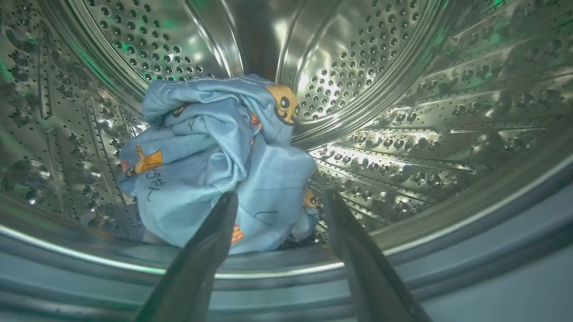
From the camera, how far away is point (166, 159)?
15.9 centimetres

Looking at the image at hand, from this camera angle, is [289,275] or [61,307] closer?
[61,307]

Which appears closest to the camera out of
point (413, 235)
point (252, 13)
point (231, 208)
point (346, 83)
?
point (231, 208)

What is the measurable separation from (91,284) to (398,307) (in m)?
0.152

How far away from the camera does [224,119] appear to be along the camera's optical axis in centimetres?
13.6

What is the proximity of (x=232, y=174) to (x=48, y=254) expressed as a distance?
107 millimetres

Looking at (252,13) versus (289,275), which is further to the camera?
(252,13)

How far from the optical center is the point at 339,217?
0.277 ft

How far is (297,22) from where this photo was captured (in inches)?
10.72

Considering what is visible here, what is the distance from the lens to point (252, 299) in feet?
0.460

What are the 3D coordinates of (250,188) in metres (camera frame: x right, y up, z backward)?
(-0.025, -0.011, -0.144)

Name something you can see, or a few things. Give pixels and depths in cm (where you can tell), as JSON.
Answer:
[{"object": "drum", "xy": [403, 134]}, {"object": "clothes", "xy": [215, 165], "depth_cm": 13.9}]

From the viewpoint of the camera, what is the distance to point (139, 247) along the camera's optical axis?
0.150 meters

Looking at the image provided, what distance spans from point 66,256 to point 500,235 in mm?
229

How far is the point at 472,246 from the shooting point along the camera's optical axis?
0.110 meters

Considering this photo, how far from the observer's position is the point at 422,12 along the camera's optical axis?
271 millimetres

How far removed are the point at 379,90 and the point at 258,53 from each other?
7.42 inches

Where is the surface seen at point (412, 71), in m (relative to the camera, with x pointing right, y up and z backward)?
(0.176, 0.143, -0.303)
